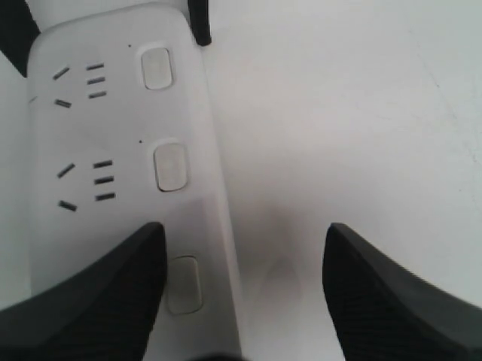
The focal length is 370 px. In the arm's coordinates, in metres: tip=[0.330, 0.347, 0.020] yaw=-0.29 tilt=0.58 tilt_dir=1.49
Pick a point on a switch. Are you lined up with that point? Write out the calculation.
Switch: pixel (182, 284)
Spot straight below the gripper: (252, 263)
Gap right in the picture ≈ -0.020 m
Gap up in the picture ≈ -0.005 m
Picture right, in the arm's axes = (cos(yaw), sin(yaw)) = (cos(-0.29), sin(-0.29)) = (0.958, -0.286)
Picture up, in the arm's axes = (-sin(yaw), cos(yaw)) = (0.286, 0.958)
Move = gap right × picture right + gap up × picture up = -0.020 × (0.958, -0.286) + (-0.005) × (0.286, 0.958) = (-0.021, 0.001) m
Goal = tip + move = (0.330, 0.347) + (-0.021, 0.001) = (0.309, 0.348) m
Distance to move = √((-0.021)² + 0.001²) = 0.021 m
Lined up (within 0.02 m)? 0.021 ≥ 0.02, so no
